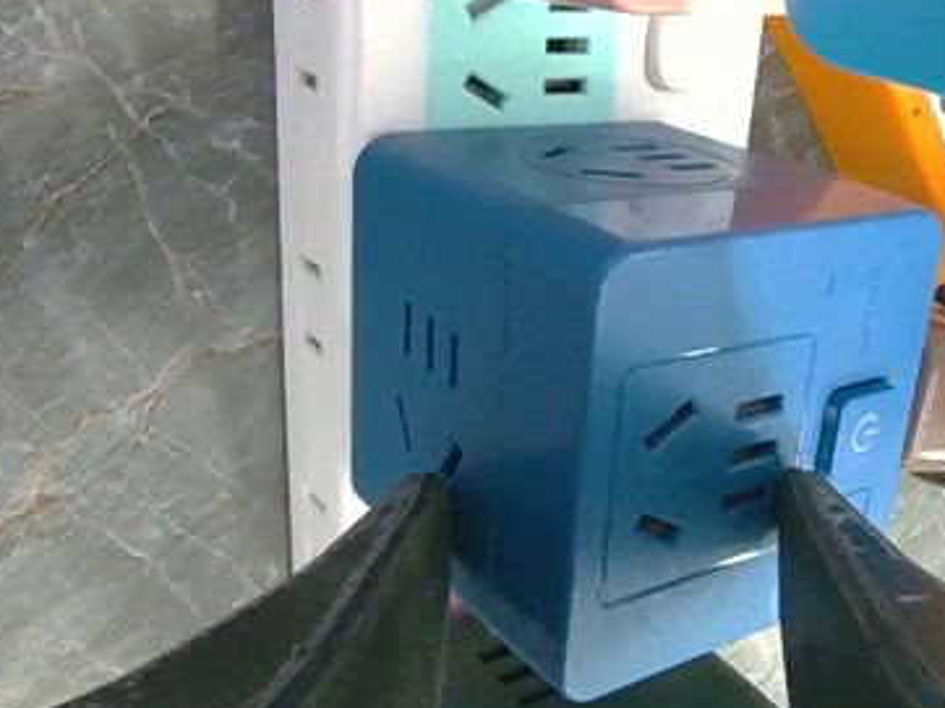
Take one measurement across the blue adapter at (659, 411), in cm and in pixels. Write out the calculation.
True size ≈ 7.9 cm
Edges: (353, 411), (909, 411)
Apparent size = 909 − 353 = 556 px
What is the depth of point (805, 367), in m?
0.141
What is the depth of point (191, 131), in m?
0.174
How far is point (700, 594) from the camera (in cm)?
14.3
